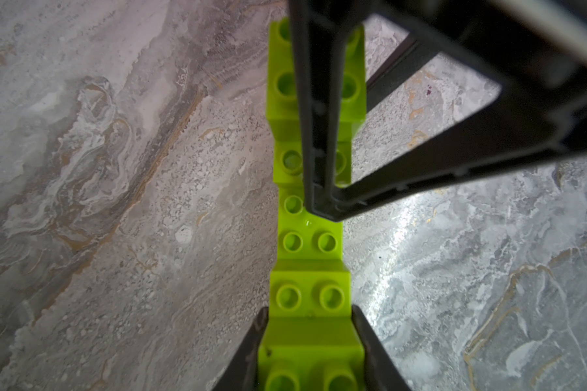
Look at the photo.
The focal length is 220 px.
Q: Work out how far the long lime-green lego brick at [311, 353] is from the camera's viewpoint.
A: About 6.5 cm.
